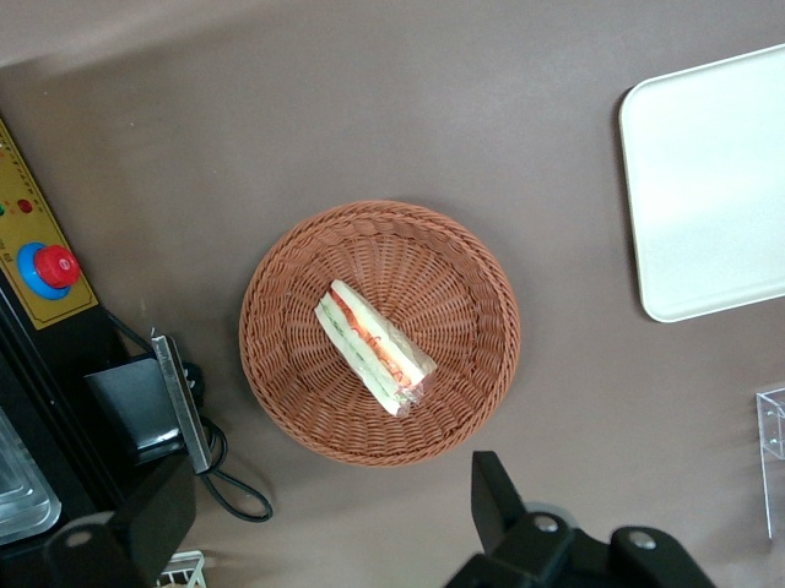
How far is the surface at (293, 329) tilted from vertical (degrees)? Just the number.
89

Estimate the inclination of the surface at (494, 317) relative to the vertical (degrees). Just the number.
24

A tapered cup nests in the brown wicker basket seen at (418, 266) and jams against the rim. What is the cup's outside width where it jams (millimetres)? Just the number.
273

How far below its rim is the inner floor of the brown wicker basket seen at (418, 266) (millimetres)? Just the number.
43

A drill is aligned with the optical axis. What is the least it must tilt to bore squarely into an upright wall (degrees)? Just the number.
76

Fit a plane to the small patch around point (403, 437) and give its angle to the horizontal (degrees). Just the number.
54

